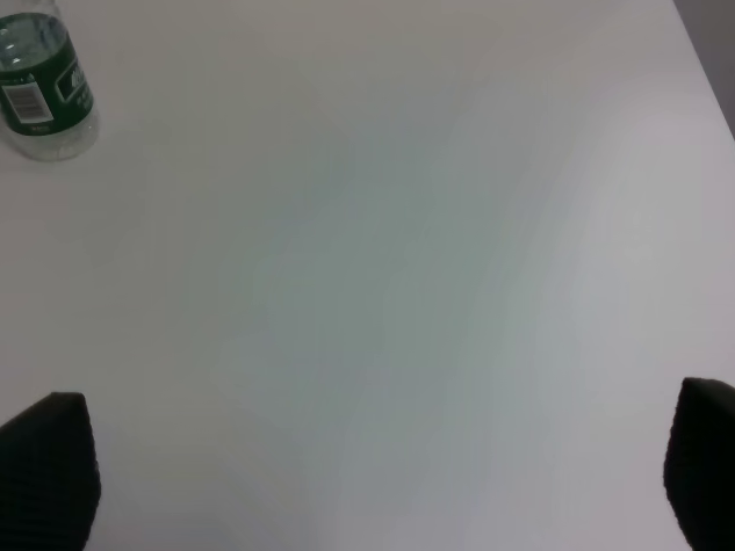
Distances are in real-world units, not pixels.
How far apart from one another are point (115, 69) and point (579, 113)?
0.317 meters

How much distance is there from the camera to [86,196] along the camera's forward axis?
0.411 meters

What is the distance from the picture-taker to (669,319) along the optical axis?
0.396 m

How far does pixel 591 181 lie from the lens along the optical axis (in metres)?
0.454

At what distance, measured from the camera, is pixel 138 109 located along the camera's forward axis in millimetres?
456

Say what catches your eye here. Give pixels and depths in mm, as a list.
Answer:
- bottle (38, 86): 374 mm

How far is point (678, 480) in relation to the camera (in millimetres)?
119

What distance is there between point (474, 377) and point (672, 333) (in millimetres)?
117

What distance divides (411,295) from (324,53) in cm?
21.3

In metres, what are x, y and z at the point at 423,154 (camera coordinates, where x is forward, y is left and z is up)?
(0.456, -0.036, 0.078)

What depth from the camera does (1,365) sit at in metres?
0.347

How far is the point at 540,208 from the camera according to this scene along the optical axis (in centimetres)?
43.7

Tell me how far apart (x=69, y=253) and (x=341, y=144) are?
176mm

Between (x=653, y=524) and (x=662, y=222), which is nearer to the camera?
(x=653, y=524)

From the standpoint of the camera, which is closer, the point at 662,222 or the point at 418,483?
the point at 418,483

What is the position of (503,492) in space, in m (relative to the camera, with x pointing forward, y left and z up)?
(0.330, -0.063, -0.101)

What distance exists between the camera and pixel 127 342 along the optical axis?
0.359 m

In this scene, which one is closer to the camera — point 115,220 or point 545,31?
point 115,220
